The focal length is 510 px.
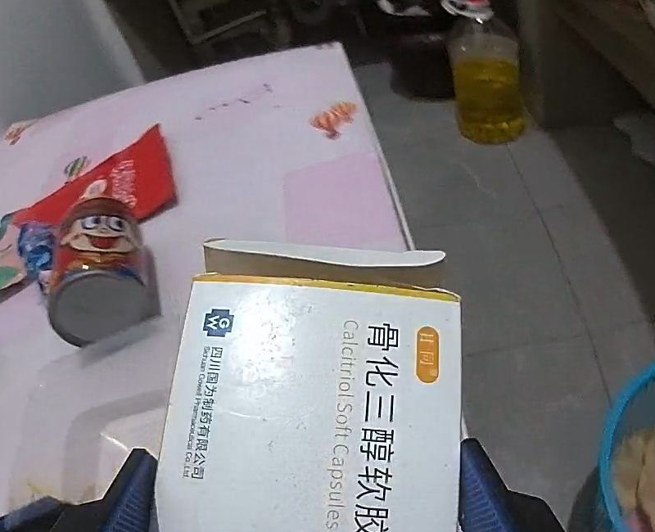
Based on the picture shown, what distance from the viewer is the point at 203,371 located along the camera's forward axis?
114mm

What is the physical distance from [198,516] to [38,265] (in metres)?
0.30

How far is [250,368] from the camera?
0.375 feet

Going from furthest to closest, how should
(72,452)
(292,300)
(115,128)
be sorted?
(115,128)
(72,452)
(292,300)

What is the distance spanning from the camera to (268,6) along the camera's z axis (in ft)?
4.62

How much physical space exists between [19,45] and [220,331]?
0.99m

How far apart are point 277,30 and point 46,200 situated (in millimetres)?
1199

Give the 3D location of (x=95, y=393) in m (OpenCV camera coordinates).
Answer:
(-0.142, 0.075, 0.277)

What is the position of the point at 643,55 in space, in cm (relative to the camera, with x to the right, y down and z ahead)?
(44.7, -31.5, 57.2)

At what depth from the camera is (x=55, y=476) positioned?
0.24 metres

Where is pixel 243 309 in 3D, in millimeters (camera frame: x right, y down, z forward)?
(-20, 11, 122)

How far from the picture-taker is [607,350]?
0.68 m

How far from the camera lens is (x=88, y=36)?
1050 millimetres

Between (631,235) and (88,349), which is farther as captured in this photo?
(631,235)

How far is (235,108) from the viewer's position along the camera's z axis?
470 millimetres

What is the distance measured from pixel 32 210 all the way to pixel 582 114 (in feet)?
3.54

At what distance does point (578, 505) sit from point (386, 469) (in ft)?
2.00

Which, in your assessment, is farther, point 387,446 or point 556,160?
point 556,160

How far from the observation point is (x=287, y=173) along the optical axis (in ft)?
1.21

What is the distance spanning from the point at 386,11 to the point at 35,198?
0.94 m

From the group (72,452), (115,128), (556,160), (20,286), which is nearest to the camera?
(72,452)

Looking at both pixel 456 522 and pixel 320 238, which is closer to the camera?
pixel 456 522

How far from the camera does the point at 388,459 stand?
0.10m
